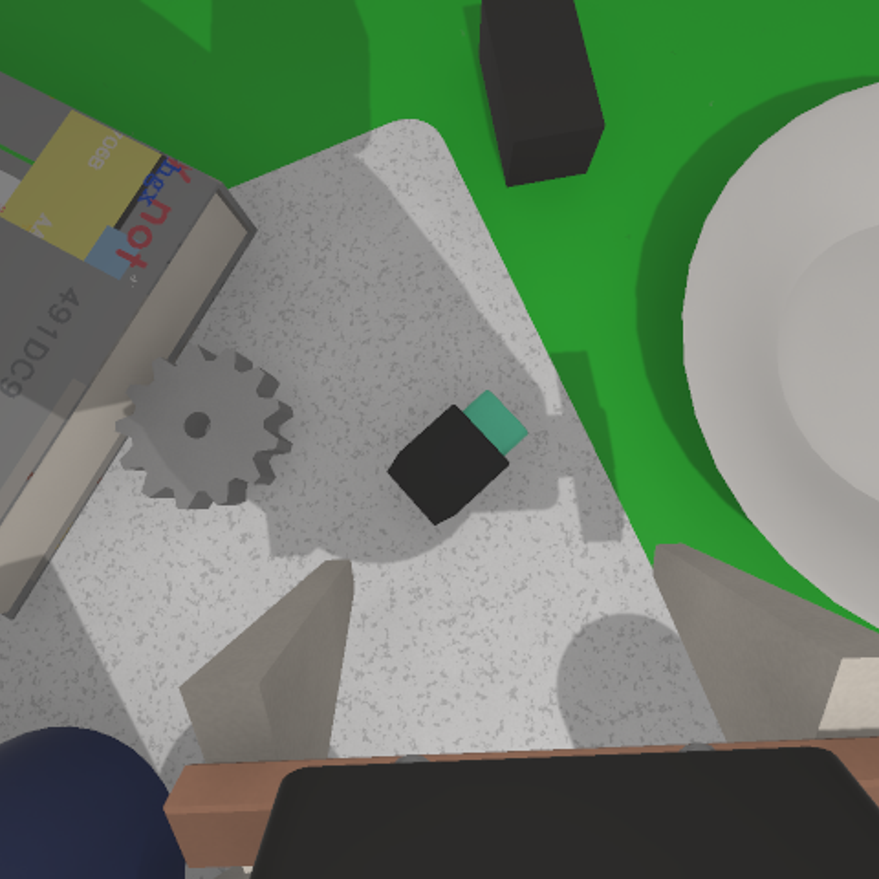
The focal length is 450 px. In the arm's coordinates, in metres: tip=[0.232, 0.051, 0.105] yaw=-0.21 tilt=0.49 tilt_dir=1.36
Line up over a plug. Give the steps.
Plug: pixel (456, 456)
Where the gripper would land: (495, 554)
Gap right in the image ≈ -0.009 m
Gap up in the image ≈ 0.028 m
Image right, in the arm's axes = (cos(yaw), sin(yaw)) = (cos(-0.21), sin(-0.21)) = (0.978, -0.208)
Image up, in the arm's axes = (-sin(yaw), cos(yaw)) = (0.208, 0.978)
Move = gap right × image right + gap up × image up = -0.009 × (0.978, -0.208) + 0.028 × (0.208, 0.978) = (-0.003, 0.029) m
New position = tip + move = (0.232, 0.051) + (-0.003, 0.029) = (0.229, 0.080) m
Distance to move = √((-0.003)² + 0.029²) = 0.029 m
Lined up before the move (within 0.02 m)? 0.029 ≥ 0.02, so no
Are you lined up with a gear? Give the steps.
Gear: pixel (184, 420)
Where the gripper would land: (495, 554)
Gap right in the image ≈ -0.085 m
Gap up in the image ≈ 0.042 m
Image right, in the arm's axes = (cos(yaw), sin(yaw)) = (cos(-0.21), sin(-0.21)) = (0.978, -0.208)
Image up, in the arm's axes = (-sin(yaw), cos(yaw)) = (0.208, 0.978)
Move = gap right × image right + gap up × image up = -0.085 × (0.978, -0.208) + 0.042 × (0.208, 0.978) = (-0.074, 0.059) m
New position = tip + move = (0.232, 0.051) + (-0.074, 0.059) = (0.158, 0.110) m
Distance to move = √((-0.074)² + 0.059²) = 0.095 m
Lined up (within 0.02 m)? 0.095 ≥ 0.02, so no
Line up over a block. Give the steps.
Block: pixel (539, 88)
Where the gripper would land: (495, 554)
Gap right in the image ≈ 0.020 m
Gap up in the image ≈ 0.133 m
Image right, in the arm's axes = (cos(yaw), sin(yaw)) = (cos(-0.21), sin(-0.21)) = (0.978, -0.208)
Image up, in the arm's axes = (-sin(yaw), cos(yaw)) = (0.208, 0.978)
Move = gap right × image right + gap up × image up = 0.020 × (0.978, -0.208) + 0.133 × (0.208, 0.978) = (0.047, 0.126) m
New position = tip + move = (0.232, 0.051) + (0.047, 0.126) = (0.279, 0.177) m
Distance to move = √(0.047² + 0.126²) = 0.134 m
Lined up before the move (within 0.02 m)? 0.134 ≥ 0.02, so no
